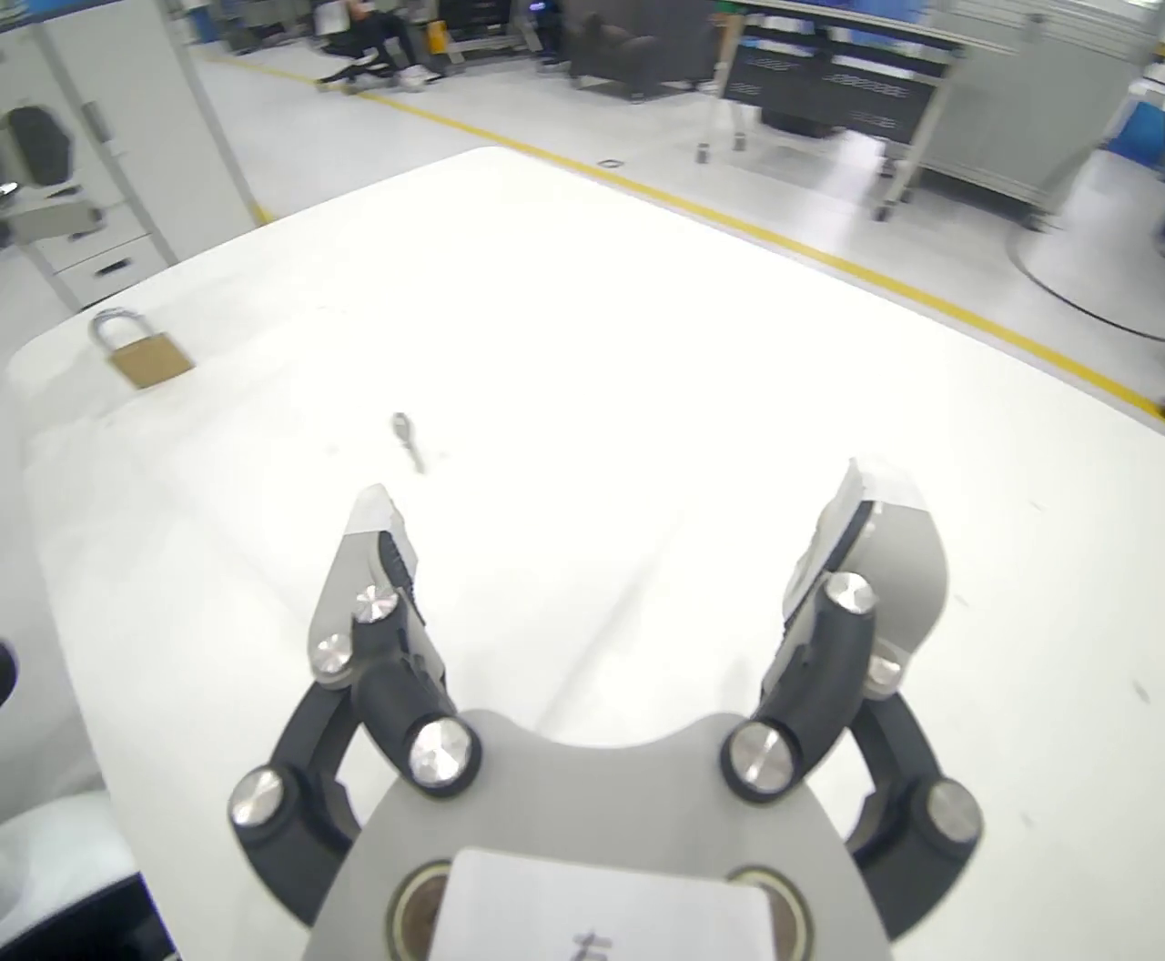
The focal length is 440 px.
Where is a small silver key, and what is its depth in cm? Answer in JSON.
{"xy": [407, 439], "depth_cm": 27.6}
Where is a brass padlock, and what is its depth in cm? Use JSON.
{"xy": [144, 352], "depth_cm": 30.5}
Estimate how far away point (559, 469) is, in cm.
27.1
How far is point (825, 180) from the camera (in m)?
2.283
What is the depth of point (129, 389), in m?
0.321
